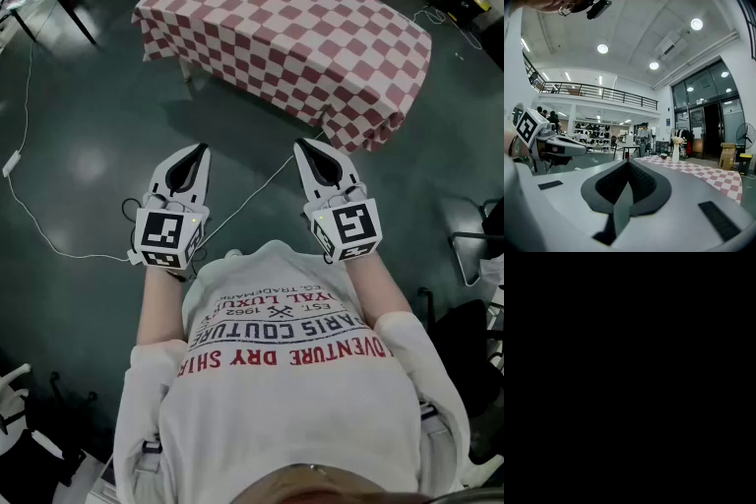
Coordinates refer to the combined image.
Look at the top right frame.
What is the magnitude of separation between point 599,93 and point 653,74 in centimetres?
377.9

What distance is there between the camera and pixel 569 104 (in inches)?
121.16

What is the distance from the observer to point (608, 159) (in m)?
2.987

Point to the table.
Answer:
(708, 172)

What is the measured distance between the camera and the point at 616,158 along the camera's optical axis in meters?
3.157

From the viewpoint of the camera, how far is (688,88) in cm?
335.1

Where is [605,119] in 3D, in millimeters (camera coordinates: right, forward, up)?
(-1876, 5688, 480)

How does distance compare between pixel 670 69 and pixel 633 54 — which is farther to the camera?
pixel 670 69

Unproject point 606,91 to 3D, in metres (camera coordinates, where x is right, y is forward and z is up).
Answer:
(-1.299, 3.801, 1.923)

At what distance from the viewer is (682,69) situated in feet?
9.908

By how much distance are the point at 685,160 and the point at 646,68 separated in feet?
18.021

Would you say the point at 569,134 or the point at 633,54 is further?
the point at 633,54

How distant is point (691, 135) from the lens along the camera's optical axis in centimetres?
312.6

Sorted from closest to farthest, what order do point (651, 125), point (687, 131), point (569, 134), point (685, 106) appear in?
1. point (569, 134)
2. point (687, 131)
3. point (685, 106)
4. point (651, 125)

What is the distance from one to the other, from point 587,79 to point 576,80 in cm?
83.5

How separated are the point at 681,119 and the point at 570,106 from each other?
618.3 cm

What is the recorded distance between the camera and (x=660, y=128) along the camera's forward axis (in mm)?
4858

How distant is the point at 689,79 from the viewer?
10.558 ft
